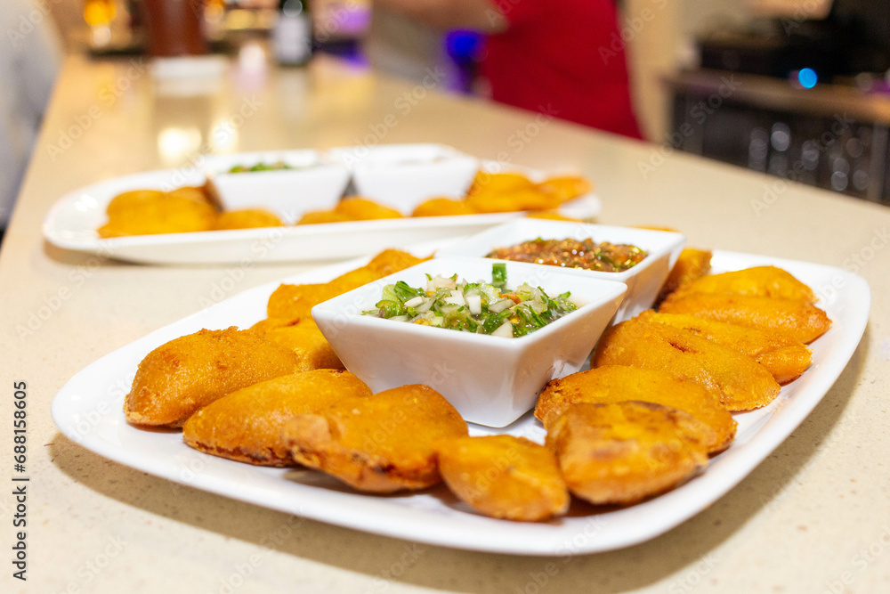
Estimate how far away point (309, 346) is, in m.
0.599
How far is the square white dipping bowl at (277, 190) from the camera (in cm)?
92.6
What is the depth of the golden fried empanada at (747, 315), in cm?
63.0
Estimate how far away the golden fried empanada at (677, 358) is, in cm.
57.6
